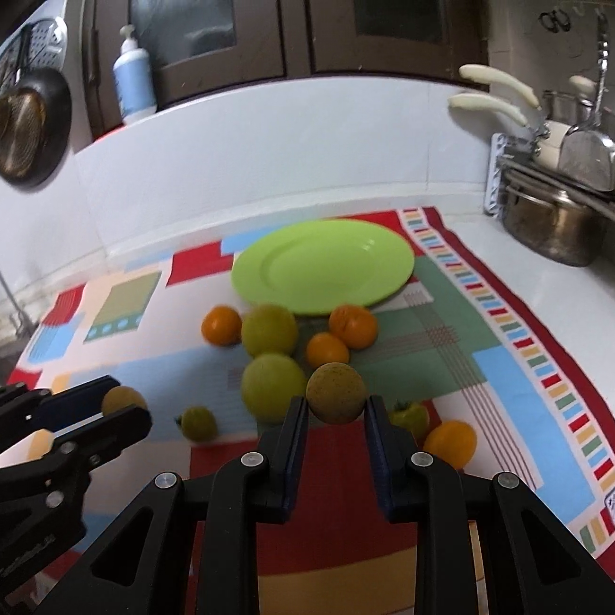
> How wide does the hand have to open to take the yellowish fruit seen at (335,391)?
26 mm
> How far is the green plate seen at (309,267) from the dish rack seen at (511,152)?
424 mm
> Do you think the yellowish fruit seen at (335,391) or the dish rack seen at (511,152) is closer to the camera?
the yellowish fruit
